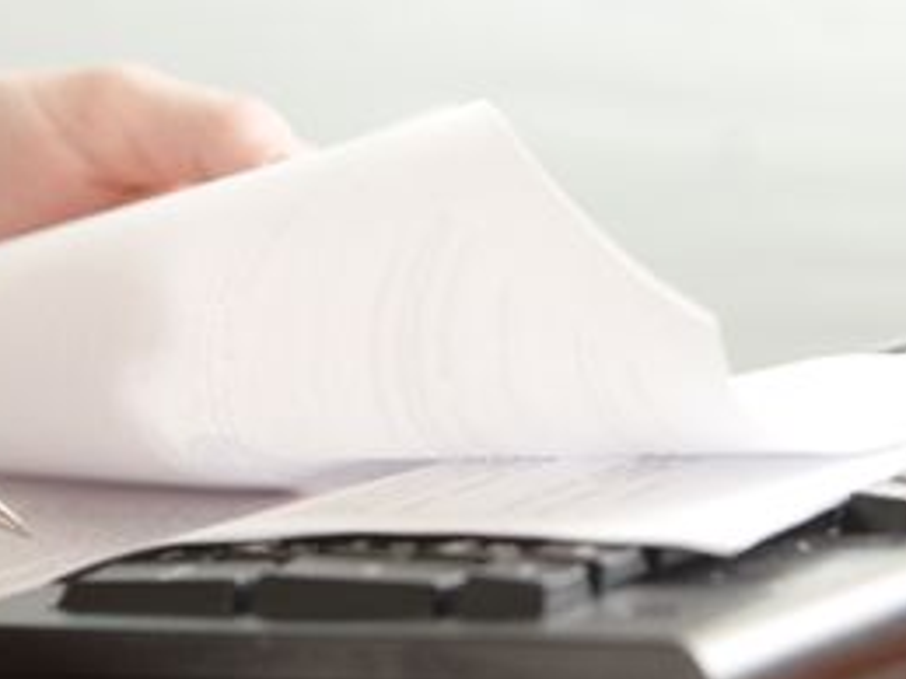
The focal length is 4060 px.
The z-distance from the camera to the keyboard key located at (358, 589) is 64.1 cm.
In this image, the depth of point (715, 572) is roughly 64.9 cm.
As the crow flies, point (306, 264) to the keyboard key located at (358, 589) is 13.5 cm.
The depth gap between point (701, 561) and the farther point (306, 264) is 10.9 cm.
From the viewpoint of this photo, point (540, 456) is 74.8 cm away.
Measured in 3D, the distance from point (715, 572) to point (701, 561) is 0.6 cm.
